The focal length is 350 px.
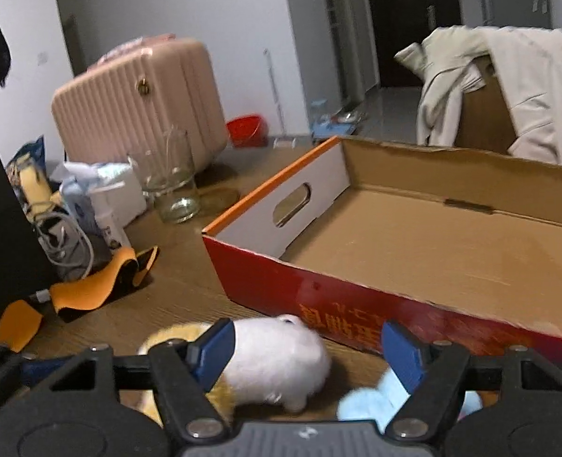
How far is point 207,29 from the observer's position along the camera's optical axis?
260.3 cm

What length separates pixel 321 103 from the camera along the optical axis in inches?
113.31

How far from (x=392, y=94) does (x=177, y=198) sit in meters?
4.124

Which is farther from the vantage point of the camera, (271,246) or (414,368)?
(271,246)

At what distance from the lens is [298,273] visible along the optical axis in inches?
8.23

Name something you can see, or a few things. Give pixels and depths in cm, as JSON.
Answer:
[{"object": "blue plush", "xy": [371, 404], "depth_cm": 16.5}]

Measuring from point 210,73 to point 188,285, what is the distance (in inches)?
15.04

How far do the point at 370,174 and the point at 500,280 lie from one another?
0.656 feet

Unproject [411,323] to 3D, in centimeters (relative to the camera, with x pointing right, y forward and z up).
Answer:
(7.0, 17.5, -5.2)

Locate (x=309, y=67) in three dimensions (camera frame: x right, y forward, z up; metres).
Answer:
(0.212, 2.677, 1.337)

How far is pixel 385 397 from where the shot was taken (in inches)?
6.52

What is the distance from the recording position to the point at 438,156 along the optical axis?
1.079ft

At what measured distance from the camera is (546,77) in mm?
662

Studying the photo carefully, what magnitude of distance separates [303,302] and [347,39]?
3942 mm

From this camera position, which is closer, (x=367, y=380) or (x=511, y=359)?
(x=511, y=359)

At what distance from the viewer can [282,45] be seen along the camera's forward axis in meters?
2.445

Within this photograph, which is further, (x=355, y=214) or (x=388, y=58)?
(x=388, y=58)

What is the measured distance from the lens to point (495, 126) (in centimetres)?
81.3
